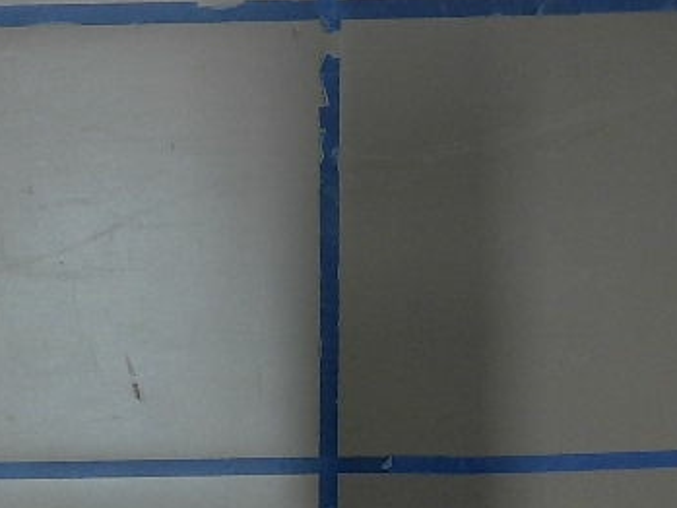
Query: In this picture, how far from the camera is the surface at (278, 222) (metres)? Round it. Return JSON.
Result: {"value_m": 0.46}
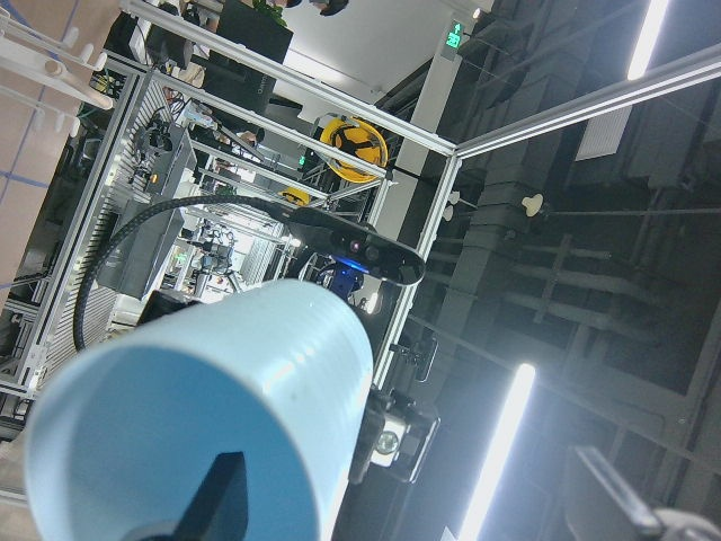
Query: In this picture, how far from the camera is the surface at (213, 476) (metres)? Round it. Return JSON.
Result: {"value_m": 0.13}
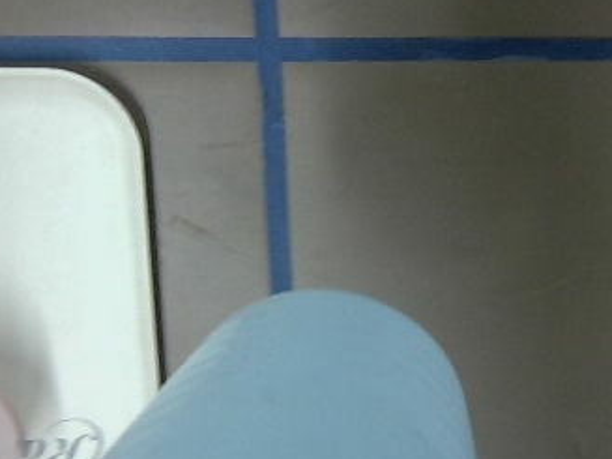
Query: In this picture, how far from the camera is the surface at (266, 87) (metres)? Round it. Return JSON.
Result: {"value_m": 0.37}
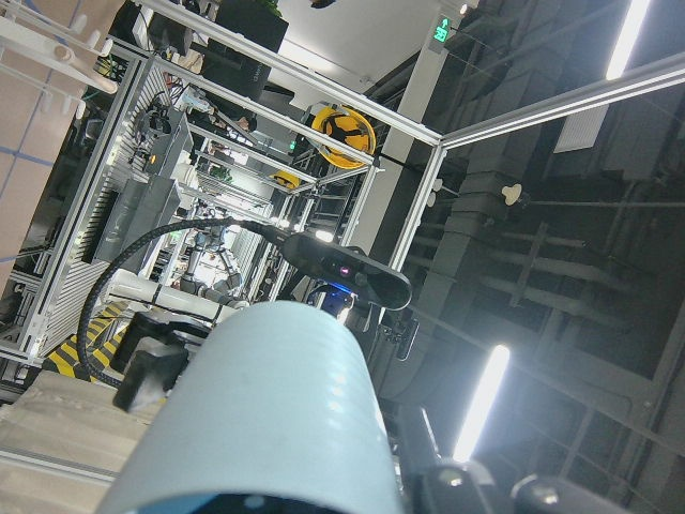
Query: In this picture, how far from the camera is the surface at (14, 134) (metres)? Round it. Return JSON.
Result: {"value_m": 0.92}
